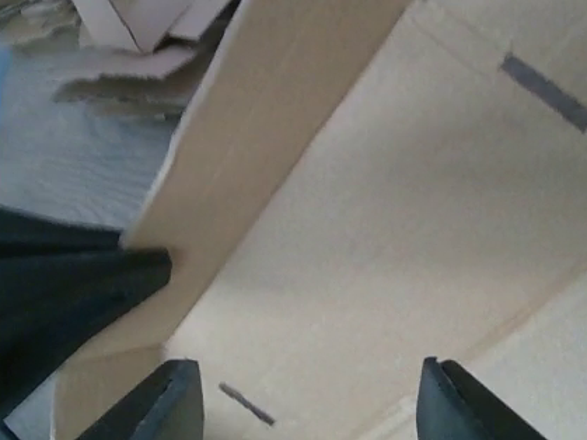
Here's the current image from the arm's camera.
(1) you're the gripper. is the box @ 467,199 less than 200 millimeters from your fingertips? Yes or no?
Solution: yes
